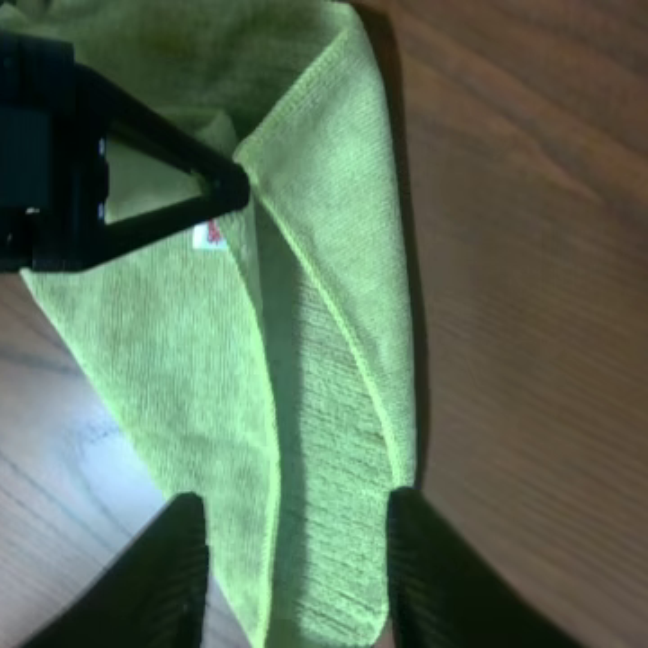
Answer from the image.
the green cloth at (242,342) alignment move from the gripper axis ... 0.9 inches to the left; 2.0 inches down
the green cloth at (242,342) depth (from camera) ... 10.7 inches
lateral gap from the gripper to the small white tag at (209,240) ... 1.4 inches to the left
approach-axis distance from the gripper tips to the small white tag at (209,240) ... 7.3 inches
